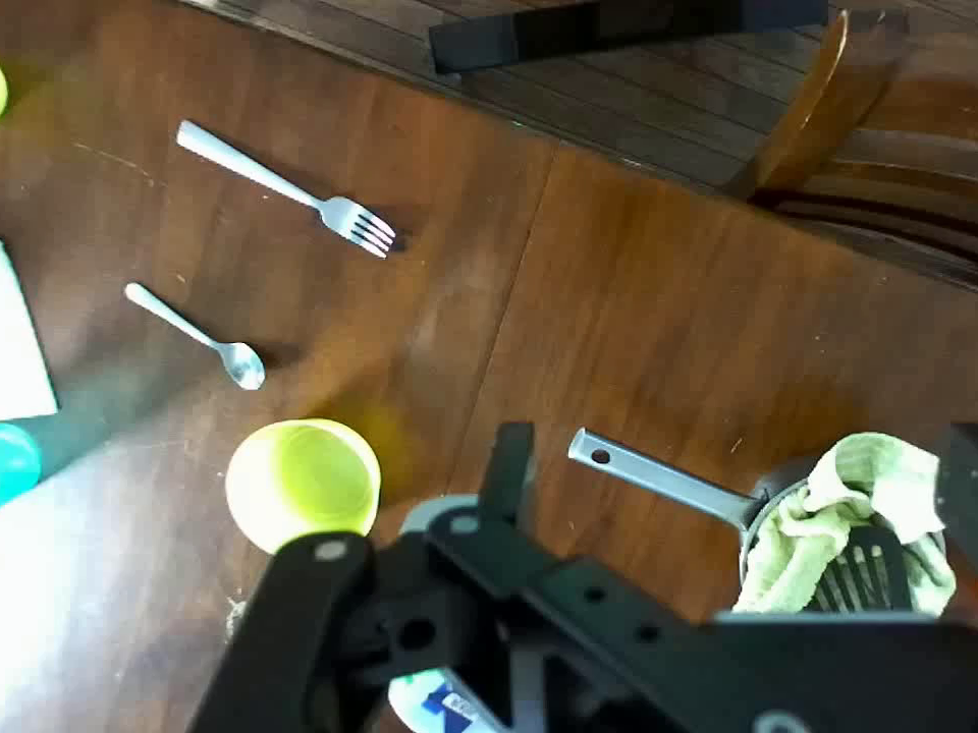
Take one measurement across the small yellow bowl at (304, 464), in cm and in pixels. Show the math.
True span ≈ 12.3 cm
Opposite edges: (227, 498), (378, 466)
Span in the image = √((378 − 227)² + (498 − 466)²) = 154 px
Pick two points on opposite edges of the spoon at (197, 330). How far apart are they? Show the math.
True span ≈ 12.5 cm
Opposite edges: (139, 284), (263, 381)
Span in the image = √((263 − 139)² + (381 − 284)²) = 157 px
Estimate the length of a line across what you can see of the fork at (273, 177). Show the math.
True span ≈ 18.5 cm
Opposite edges: (181, 125), (392, 244)
Span in the image = √((392 − 181)² + (244 − 125)²) = 242 px
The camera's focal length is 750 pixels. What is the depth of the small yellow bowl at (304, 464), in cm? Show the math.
Depth = focal length × true span ÷ span in the image = 750 × 12.3 ÷ 154 = 59.9 cm
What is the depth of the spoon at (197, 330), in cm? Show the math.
Depth = focal length × true span ÷ span in the image = 750 × 12.5 ÷ 157 = 59.7 cm
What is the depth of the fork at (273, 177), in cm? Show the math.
Depth = focal length × true span ÷ span in the image = 750 × 18.5 ÷ 242 = 57.3 cm
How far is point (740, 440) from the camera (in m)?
0.620
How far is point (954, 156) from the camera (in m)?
0.518
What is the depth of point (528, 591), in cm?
9.3
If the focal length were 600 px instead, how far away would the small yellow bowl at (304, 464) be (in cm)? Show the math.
Depth = focal length × true span ÷ span in the image = 600 × 12.3 ÷ 154 = 47.9 cm
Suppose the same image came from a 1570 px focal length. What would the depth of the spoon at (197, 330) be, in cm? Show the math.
Depth = focal length × true span ÷ span in the image = 1570 × 12.5 ÷ 157 = 125.0 cm
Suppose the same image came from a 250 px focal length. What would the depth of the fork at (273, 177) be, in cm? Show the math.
Depth = focal length × true span ÷ span in the image = 250 × 18.5 ÷ 242 = 19.1 cm
